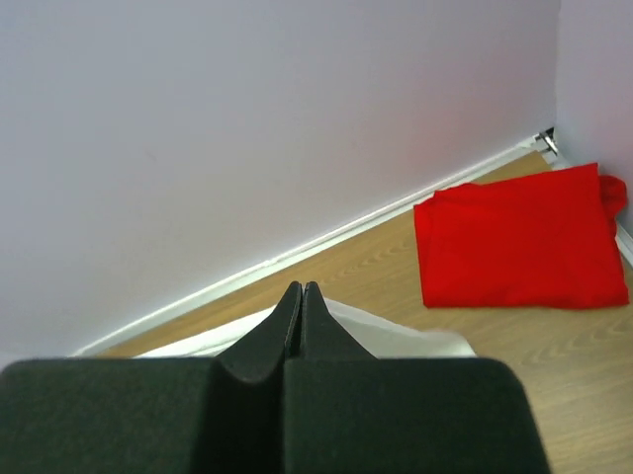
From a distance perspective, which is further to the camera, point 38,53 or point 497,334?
point 497,334

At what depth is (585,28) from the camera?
0.438 m

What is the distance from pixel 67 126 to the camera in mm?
447

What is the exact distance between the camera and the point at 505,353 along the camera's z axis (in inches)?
20.48

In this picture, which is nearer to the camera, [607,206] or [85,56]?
[85,56]

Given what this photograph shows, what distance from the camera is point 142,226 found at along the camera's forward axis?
617mm

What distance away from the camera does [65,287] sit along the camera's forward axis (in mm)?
701

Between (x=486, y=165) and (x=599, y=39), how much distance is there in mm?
260

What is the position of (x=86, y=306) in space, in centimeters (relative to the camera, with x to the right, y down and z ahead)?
(-46.7, 13.6, 77.1)

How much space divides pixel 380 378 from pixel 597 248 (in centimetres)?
57.4

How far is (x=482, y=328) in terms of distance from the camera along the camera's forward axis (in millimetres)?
547

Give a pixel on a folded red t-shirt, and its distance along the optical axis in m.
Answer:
[519,242], 0.543 m

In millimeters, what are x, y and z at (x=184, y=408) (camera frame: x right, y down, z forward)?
(-11, 14, 32)

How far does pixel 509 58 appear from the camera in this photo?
0.509 meters

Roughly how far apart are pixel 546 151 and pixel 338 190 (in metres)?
0.351

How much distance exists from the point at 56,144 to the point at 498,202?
601 millimetres

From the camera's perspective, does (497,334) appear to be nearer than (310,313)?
No

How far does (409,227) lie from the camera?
0.668 meters
